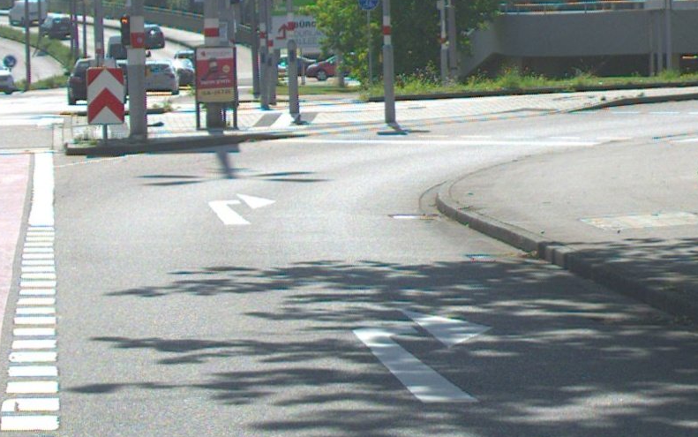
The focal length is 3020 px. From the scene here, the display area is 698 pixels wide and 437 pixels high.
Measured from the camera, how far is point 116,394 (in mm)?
13337

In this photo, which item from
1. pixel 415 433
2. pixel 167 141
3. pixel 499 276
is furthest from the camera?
pixel 167 141

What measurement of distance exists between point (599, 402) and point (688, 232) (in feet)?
31.9

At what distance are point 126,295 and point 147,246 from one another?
15.5 ft

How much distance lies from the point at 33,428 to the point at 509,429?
6.21 ft

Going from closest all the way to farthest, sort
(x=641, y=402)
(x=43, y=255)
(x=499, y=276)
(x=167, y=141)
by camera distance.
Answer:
(x=641, y=402) < (x=499, y=276) < (x=43, y=255) < (x=167, y=141)

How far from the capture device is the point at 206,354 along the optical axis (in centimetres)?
1517

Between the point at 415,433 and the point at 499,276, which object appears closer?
the point at 415,433

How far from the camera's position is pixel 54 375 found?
46.4ft

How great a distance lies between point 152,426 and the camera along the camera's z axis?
1215 centimetres

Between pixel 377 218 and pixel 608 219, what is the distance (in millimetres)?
3011

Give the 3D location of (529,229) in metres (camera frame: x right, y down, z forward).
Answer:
(1.43, 0.09, 24.05)

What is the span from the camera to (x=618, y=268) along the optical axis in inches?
800

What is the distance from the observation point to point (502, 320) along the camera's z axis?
17.1 metres

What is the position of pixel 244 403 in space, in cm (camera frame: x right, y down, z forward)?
(-44, 78, 1298)

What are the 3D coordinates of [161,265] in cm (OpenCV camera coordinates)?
(-133, 33, 2153)

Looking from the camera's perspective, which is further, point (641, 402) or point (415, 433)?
point (641, 402)

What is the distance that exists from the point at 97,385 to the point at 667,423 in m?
2.90

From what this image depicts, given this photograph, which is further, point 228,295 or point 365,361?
point 228,295

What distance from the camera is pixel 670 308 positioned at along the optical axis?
59.4ft

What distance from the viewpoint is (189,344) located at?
15.7 m

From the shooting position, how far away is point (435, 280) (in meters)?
19.9

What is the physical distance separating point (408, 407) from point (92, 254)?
32.7 feet
